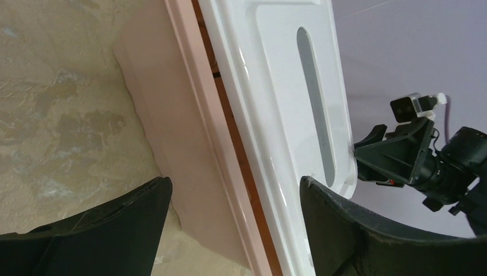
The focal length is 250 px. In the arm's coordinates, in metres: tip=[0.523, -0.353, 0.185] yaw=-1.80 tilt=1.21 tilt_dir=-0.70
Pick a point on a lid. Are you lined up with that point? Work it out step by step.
Lid: at (273, 37)
Where the gripper would land if it went straight down: (115, 179)
Offset right in the picture ≈ 0.035 m
Offset up in the picture ≈ 0.109 m
Picture right, in the arm's axes = (cos(yaw), sin(yaw)) = (cos(-1.80), sin(-1.80)) = (-0.227, -0.974)
Picture up, in the arm's axes = (-sin(yaw), cos(yaw)) = (0.974, -0.227)
Move = offset right × picture right + offset up × picture up = 0.035 × (-0.227, -0.974) + 0.109 × (0.974, -0.227) = (0.098, -0.059) m
Target = tip + move = (0.523, -0.353) + (0.098, -0.059) = (0.621, -0.412) m
Length of the move = √(0.098² + (-0.059)²) = 0.114 m
Lined up (within 0.02 m)? 0.114 ≥ 0.02, so no
